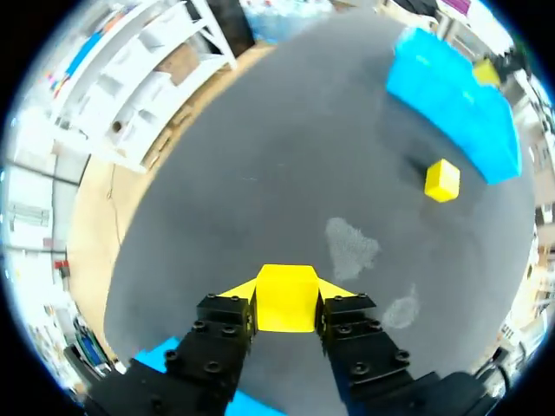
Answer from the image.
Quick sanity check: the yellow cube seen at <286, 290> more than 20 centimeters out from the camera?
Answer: No.
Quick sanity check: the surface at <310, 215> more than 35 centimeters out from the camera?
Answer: No.
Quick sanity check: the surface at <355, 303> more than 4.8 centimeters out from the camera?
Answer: Yes.
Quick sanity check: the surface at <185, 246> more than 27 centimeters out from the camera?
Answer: No.
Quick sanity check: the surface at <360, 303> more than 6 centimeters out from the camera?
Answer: Yes.
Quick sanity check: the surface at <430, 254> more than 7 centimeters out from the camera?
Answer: Yes.
